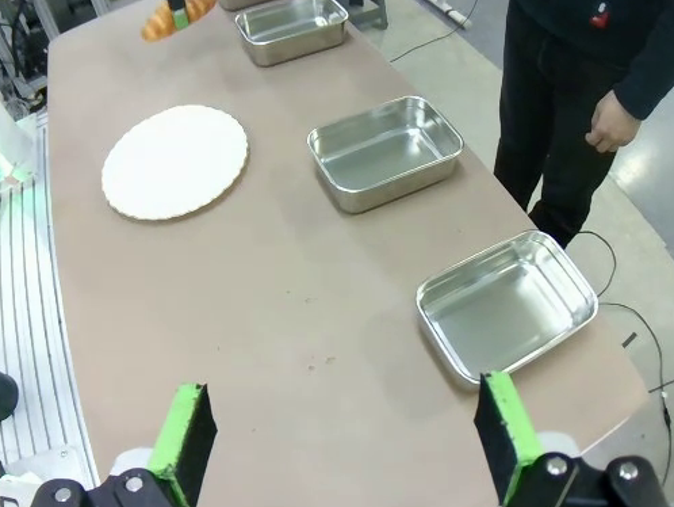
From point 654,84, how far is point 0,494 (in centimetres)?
103.9

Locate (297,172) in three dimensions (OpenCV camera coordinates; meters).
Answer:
(-0.054, -0.110, 0.658)

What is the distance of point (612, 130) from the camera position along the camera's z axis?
0.731 metres

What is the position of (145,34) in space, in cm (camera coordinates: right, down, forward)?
(-32.3, -37.4, 73.2)

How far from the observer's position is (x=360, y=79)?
76.7cm

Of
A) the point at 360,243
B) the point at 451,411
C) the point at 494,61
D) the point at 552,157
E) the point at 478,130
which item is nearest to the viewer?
the point at 451,411

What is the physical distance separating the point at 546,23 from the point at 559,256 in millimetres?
498

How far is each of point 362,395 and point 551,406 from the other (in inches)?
8.08

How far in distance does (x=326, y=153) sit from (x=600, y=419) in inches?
18.79

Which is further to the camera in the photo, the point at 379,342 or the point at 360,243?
the point at 360,243

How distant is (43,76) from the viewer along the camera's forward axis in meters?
2.103

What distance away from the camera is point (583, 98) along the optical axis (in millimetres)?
825

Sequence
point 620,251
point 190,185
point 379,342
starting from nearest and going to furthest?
point 379,342, point 190,185, point 620,251

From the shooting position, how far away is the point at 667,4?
543mm

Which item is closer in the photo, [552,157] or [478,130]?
[552,157]

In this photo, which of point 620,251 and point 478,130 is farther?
point 478,130

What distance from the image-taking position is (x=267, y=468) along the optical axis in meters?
0.451

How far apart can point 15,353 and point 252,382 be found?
480 millimetres

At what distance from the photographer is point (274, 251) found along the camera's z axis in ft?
1.936

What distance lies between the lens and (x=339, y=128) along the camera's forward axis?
64.2 centimetres

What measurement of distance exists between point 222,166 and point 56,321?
1.279 feet

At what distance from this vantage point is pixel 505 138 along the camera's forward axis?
3.890 feet

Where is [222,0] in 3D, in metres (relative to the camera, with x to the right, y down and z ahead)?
(-0.232, -0.521, 0.898)
